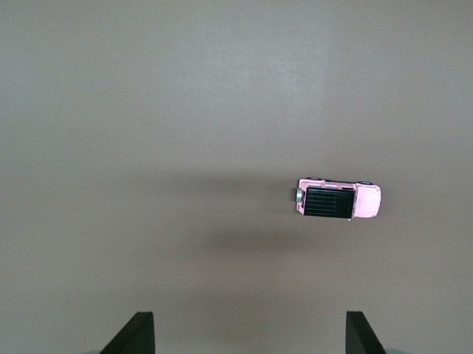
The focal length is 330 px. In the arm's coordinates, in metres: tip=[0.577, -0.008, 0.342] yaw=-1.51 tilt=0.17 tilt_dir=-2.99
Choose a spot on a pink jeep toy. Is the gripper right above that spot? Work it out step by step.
Pink jeep toy: pixel (329, 199)
Going straight down, the gripper lands at: (260, 177)
Gap right in the picture ≈ 0.098 m
Gap up in the picture ≈ -0.024 m
Picture right, in the arm's axes = (cos(yaw), sin(yaw)) = (cos(-1.51), sin(-1.51)) = (0.061, -0.998)
Picture up, in the arm's axes = (-sin(yaw), cos(yaw)) = (0.998, 0.061)
Move = gap right · picture right + gap up · picture up = 0.098 · (0.061, -0.998) + (-0.024) · (0.998, 0.061) = (-0.018, -0.099) m
New position = tip + move = (0.577, -0.008) + (-0.018, -0.099) = (0.559, -0.107) m
Length of the move = √((-0.018)² + (-0.099)²) = 0.101 m
Lined up (within 0.02 m)? 0.101 ≥ 0.02, so no
